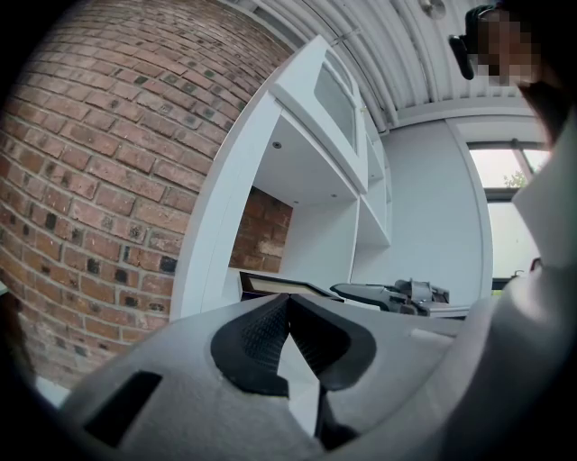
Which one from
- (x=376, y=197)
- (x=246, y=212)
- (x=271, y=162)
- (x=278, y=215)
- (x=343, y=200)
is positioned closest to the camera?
(x=271, y=162)

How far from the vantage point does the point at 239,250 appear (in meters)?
0.42

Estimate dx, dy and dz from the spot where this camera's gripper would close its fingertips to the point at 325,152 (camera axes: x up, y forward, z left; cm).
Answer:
(18.1, 9.8, -5.5)

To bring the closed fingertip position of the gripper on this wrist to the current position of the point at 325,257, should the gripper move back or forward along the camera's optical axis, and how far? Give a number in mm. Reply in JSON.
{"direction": "forward", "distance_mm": 216}

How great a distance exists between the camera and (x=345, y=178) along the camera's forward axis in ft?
0.85

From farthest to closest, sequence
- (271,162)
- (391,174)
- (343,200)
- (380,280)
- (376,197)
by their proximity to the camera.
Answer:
(391,174), (380,280), (376,197), (343,200), (271,162)

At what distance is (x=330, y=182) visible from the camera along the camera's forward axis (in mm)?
268

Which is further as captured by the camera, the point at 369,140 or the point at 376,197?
the point at 376,197

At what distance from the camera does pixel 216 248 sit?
10.1cm

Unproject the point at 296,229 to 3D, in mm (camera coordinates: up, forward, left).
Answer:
(-3, 427, -24)

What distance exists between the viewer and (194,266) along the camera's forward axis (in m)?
0.09

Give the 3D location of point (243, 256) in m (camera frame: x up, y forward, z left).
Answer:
(-0.092, 0.432, 0.147)

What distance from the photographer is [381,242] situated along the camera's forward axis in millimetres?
739

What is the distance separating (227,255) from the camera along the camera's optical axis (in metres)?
0.11

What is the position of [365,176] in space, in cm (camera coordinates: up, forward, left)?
(12.8, 29.9, -19.0)

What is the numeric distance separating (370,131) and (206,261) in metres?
1.01

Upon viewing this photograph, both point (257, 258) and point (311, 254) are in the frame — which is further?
point (257, 258)

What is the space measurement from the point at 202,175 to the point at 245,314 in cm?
39.9

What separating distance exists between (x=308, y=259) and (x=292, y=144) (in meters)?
0.28

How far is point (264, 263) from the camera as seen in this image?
48.6 centimetres

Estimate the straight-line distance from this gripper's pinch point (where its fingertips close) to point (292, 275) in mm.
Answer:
285

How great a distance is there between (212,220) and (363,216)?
0.46 m

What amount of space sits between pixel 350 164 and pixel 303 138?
115mm

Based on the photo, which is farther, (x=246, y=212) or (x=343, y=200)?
(x=246, y=212)

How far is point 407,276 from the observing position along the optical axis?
66.5 cm

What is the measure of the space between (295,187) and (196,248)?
27.7cm

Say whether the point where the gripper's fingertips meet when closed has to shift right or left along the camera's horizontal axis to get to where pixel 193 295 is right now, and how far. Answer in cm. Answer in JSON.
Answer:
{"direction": "left", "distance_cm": 8.2}
